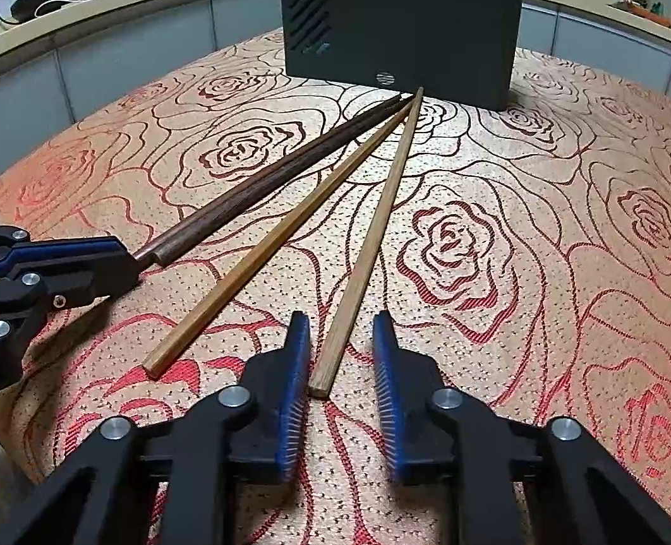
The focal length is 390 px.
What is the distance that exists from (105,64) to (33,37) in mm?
183

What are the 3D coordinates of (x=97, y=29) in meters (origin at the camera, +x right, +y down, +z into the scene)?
(-0.462, -0.447, 0.531)

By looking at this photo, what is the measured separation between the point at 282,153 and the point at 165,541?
0.213 m

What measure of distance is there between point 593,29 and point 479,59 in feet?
2.985

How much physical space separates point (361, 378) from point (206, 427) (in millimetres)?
61

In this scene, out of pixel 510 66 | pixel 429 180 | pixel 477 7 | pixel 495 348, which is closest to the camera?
pixel 495 348

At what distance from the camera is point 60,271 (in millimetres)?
118

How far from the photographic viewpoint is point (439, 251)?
0.163 meters

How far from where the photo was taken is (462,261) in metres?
0.159

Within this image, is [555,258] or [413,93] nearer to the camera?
[555,258]

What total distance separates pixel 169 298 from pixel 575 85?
471 millimetres

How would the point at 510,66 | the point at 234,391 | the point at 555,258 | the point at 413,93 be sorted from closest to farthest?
the point at 234,391
the point at 555,258
the point at 510,66
the point at 413,93

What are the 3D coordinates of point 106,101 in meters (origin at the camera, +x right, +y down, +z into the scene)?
(-0.465, -0.330, 0.627)

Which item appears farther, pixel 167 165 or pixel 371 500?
pixel 167 165

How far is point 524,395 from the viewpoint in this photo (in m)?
0.114

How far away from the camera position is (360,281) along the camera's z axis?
15.3cm

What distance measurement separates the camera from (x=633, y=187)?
20.3 centimetres

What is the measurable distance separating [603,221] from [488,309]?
0.105 meters

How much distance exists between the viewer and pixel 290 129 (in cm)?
25.0

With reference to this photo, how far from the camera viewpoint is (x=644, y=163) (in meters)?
0.229

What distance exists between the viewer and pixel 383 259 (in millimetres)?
161

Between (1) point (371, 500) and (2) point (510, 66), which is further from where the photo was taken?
(2) point (510, 66)

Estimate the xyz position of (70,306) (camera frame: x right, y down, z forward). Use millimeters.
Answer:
(-96, 15, 118)
